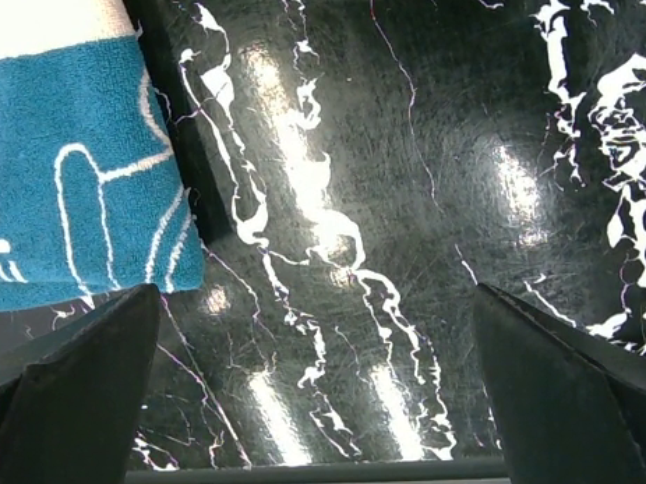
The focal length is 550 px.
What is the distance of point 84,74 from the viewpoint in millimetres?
236

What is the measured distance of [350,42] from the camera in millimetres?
230

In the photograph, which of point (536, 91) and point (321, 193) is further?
point (321, 193)

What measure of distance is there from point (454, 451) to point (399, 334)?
0.306 feet

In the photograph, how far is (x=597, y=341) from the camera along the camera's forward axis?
0.103 meters

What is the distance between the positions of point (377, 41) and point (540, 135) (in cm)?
8.0

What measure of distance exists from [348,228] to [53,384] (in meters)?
0.196

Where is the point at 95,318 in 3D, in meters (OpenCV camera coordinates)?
(-0.048, 0.016, 0.116)

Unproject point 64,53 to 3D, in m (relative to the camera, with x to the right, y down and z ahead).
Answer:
(-0.113, -0.082, 0.234)

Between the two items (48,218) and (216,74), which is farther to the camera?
(48,218)

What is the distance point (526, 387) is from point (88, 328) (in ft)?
0.293

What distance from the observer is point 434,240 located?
0.268m

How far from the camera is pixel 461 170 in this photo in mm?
247

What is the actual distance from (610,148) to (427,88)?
0.081 m

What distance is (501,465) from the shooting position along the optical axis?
13.11 inches

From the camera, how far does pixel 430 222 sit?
0.264m

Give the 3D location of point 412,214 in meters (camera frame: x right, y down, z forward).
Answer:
(0.043, -0.014, 0.264)

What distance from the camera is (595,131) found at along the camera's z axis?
22.6 centimetres

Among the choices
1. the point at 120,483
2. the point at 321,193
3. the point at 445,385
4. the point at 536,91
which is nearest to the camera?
the point at 120,483

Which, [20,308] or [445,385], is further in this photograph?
[20,308]

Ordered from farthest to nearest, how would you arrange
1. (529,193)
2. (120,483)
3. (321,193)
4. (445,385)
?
1. (445,385)
2. (321,193)
3. (529,193)
4. (120,483)

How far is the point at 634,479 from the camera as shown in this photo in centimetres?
7.4
